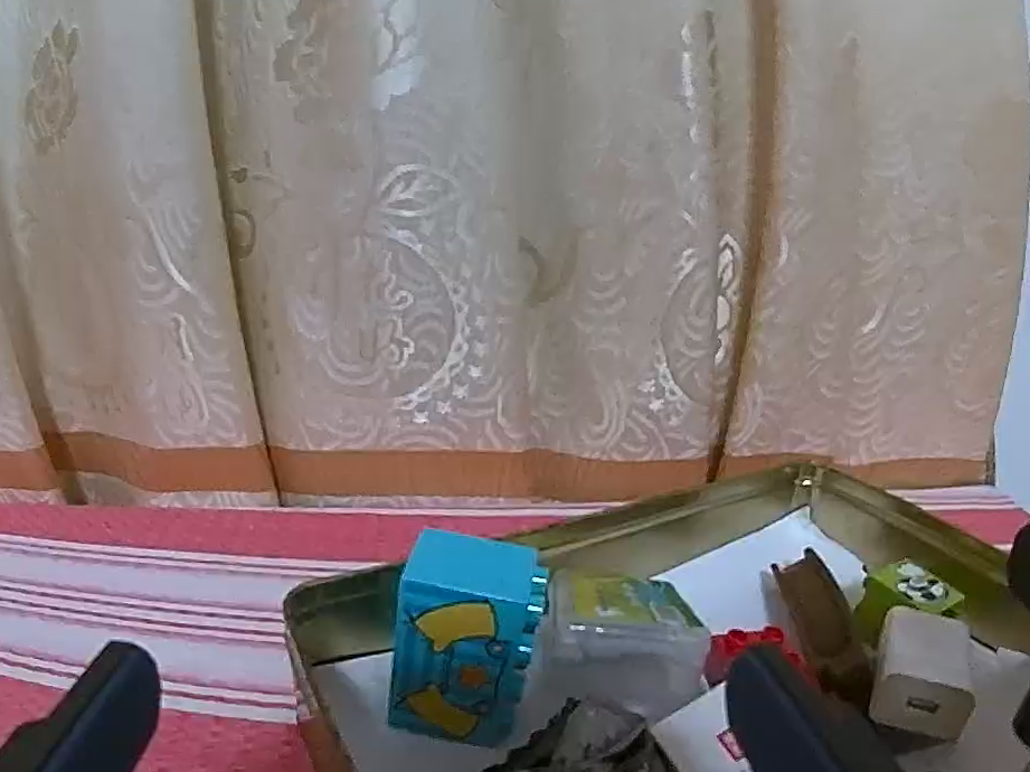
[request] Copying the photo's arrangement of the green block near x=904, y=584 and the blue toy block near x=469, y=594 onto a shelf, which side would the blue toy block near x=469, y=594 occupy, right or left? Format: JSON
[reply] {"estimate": "left"}
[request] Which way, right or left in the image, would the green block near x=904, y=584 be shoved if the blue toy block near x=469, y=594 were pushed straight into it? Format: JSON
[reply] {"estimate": "right"}
